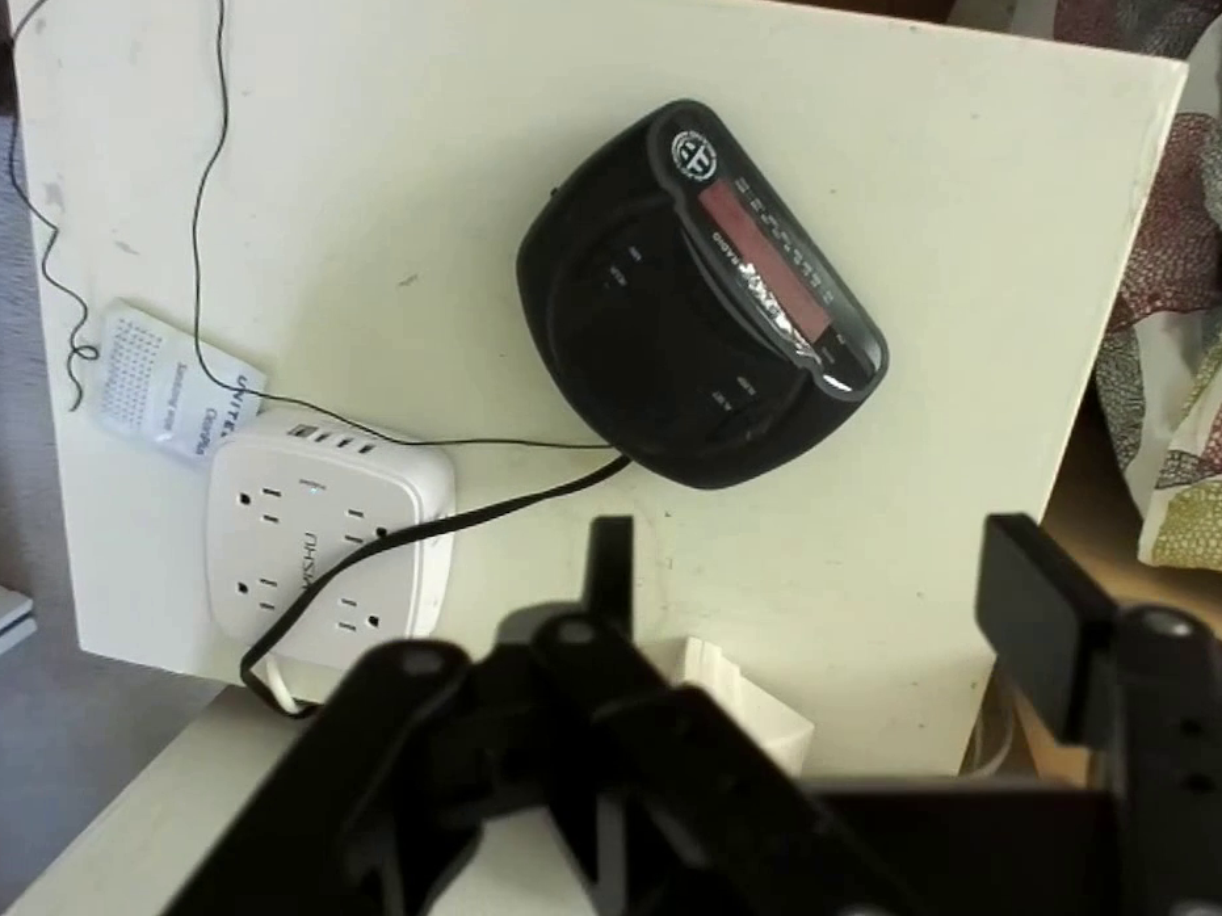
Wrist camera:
(1) If the black clock radio seen at column 706, row 333 and the white power block seen at column 315, row 487 traded places in a tray, with the black clock radio seen at column 706, row 333 moving to where the white power block seen at column 315, row 487 is, which way in the image would the black clock radio seen at column 706, row 333 move, left or right?
Solution: Left
(2) To centre the white power block seen at column 315, row 487 in view, should the wrist camera pan right or left?
Solution: Left
